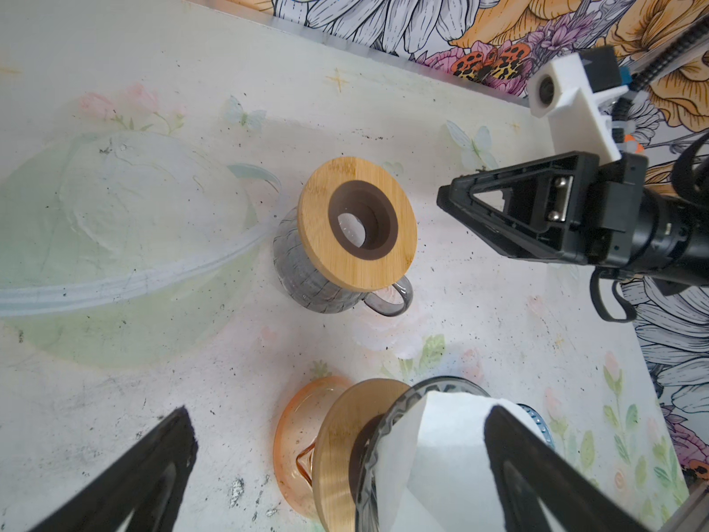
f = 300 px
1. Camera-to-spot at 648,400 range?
The depth of the spot at 648,400 is 56.9 centimeters.
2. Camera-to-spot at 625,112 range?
The depth of the spot at 625,112 is 65.3 centimeters.
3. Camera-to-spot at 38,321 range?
The depth of the spot at 38,321 is 20.6 centimeters.
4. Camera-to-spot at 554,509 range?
The depth of the spot at 554,509 is 7.2 centimeters.
